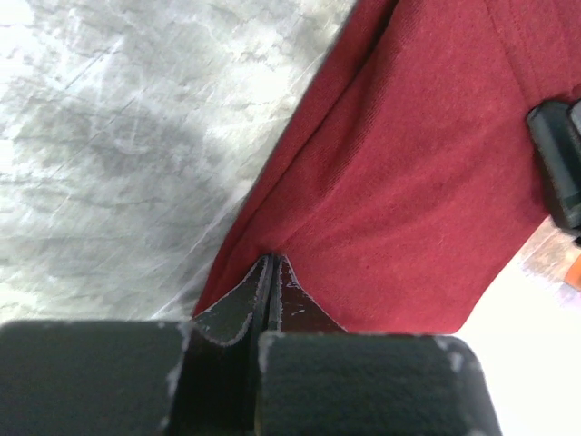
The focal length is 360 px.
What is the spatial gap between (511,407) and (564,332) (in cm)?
17.5

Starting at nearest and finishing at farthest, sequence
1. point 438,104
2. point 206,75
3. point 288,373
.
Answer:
point 288,373, point 206,75, point 438,104

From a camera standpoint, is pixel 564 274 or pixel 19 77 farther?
pixel 564 274

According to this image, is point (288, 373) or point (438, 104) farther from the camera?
point (438, 104)

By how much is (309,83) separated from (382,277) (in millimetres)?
118

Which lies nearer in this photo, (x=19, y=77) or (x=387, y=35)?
(x=19, y=77)

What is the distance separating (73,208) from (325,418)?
10.0 cm

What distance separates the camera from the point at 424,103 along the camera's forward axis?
147mm

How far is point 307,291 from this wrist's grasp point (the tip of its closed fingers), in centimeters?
3.0

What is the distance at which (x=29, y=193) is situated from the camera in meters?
0.09

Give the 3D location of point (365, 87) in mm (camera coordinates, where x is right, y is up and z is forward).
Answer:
(27, 47, 125)

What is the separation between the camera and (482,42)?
148 mm

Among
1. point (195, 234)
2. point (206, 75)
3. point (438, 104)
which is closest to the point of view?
point (206, 75)

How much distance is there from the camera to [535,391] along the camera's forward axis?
2.174ft

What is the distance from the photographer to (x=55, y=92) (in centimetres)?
8.5

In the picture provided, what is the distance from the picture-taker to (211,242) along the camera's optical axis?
0.14 metres

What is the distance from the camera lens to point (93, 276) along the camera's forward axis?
0.12m

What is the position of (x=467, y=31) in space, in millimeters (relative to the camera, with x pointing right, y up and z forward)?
(71, 75, 139)

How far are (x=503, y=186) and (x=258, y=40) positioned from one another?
18.1 centimetres

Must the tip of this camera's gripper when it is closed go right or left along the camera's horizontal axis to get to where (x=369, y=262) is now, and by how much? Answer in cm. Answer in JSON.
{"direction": "right", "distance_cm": 4.7}

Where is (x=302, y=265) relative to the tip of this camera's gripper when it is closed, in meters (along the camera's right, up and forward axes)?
(0.012, -0.002, 0.008)

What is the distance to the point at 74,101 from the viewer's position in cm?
8.8

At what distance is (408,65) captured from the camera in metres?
0.13

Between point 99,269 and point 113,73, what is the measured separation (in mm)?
63

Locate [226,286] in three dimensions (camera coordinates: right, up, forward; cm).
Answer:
(-2.5, -2.7, 14.3)

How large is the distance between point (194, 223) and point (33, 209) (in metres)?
0.05

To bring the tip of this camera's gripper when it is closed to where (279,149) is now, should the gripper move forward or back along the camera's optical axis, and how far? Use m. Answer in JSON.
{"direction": "back", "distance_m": 0.023}
